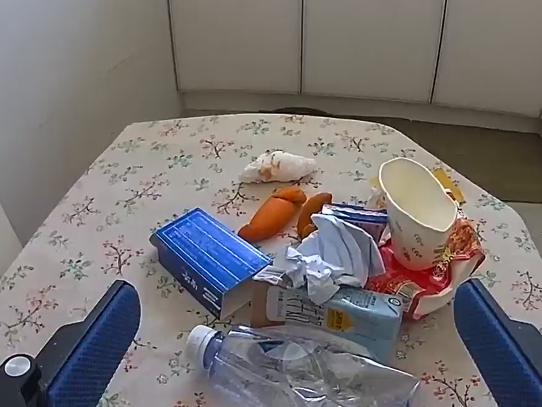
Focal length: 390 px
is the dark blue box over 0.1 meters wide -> No
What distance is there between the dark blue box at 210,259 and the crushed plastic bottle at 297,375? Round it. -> 0.13 meters
